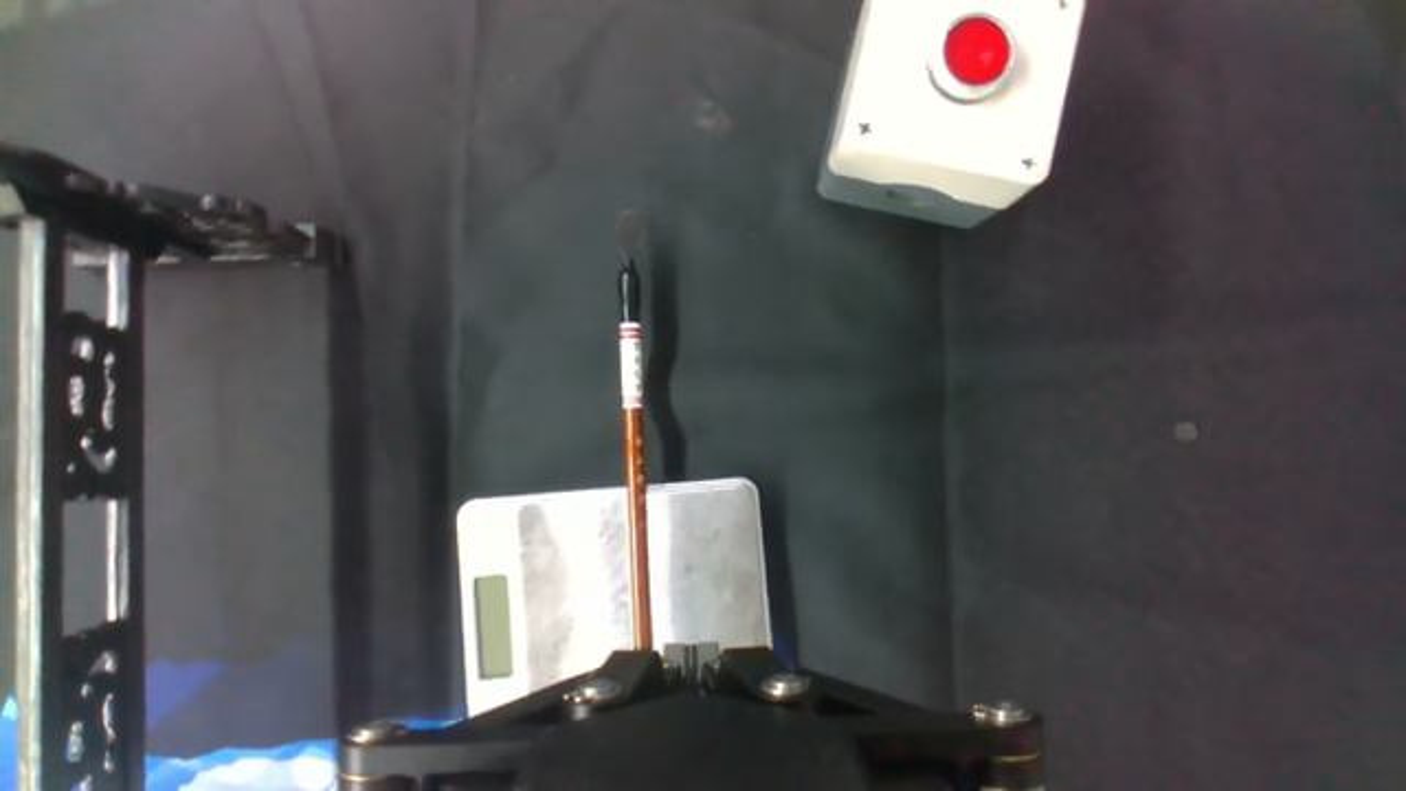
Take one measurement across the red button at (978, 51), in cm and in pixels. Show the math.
Physical span: about 2.2 cm
Endpoints: (945, 51), (1009, 51)
Apparent span = 1009 - 945 = 64 px
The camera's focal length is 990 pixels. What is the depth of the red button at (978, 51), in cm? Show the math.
Depth = focal length * physical span / apparent span = 990 * 2.2 / 64 = 34.0 cm
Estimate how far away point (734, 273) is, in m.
0.436
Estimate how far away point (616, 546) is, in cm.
41.5
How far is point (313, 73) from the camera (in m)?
0.436
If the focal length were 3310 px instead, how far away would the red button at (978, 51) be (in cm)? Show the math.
Depth = focal length * physical span / apparent span = 3310 * 2.2 / 64 = 113.8 cm
